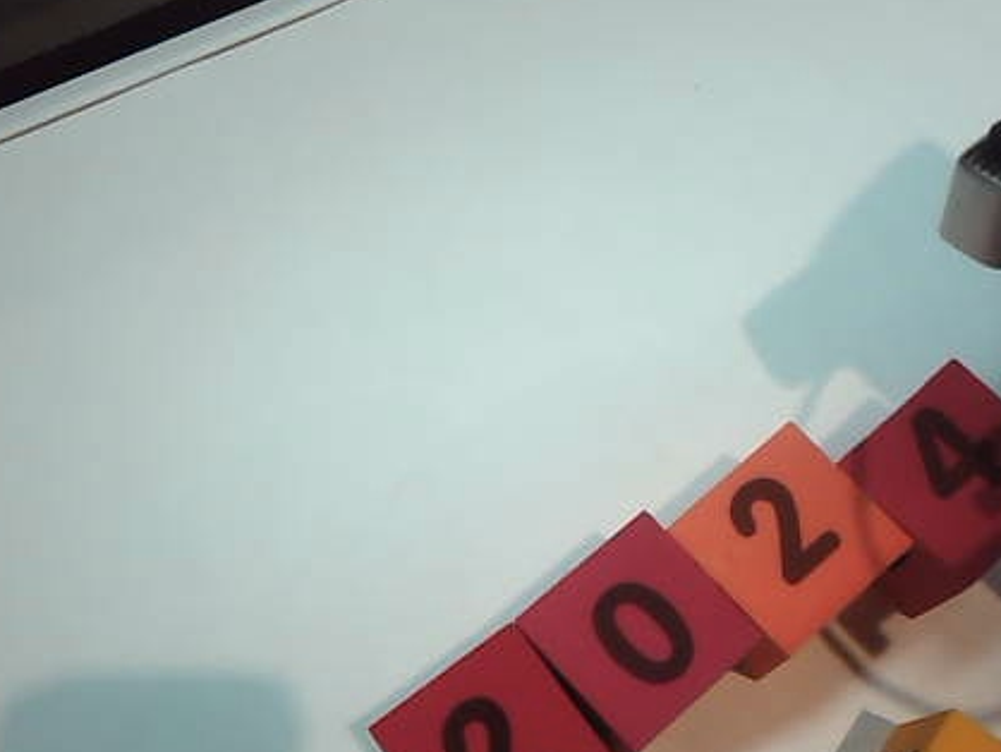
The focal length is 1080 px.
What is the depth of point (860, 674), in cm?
35.1
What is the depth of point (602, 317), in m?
0.390
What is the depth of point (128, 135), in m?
0.417
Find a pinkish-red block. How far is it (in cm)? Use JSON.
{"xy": [489, 746], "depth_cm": 29.9}
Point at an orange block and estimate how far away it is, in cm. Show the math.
Location: (786, 535)
Edge pixels: (732, 475), (851, 600)
Size in pixels = √((851 − 732)² + (600 − 475)²) = 173 px
Actual size ≈ 4.8 cm
Depth = focal length × actual size / size in pixels = 1080 × 4.8 / 173 = 30.0 cm
